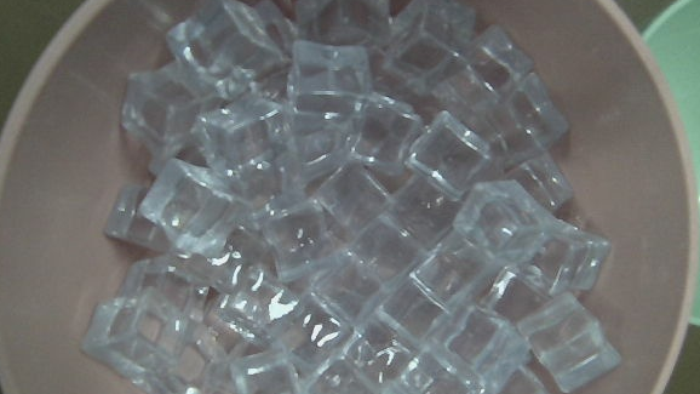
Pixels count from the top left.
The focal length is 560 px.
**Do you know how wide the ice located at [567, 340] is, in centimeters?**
2.3 cm

